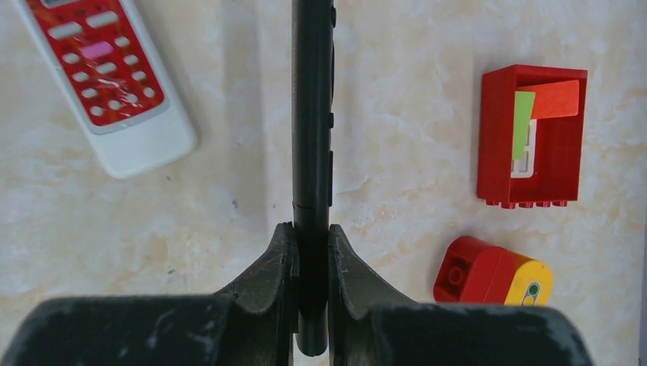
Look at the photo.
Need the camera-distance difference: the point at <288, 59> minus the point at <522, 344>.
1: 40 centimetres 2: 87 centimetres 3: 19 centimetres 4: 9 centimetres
3: 19 centimetres

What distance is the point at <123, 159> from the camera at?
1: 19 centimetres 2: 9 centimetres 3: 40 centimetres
1: 19 centimetres

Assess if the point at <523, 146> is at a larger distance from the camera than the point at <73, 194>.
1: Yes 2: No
1: Yes

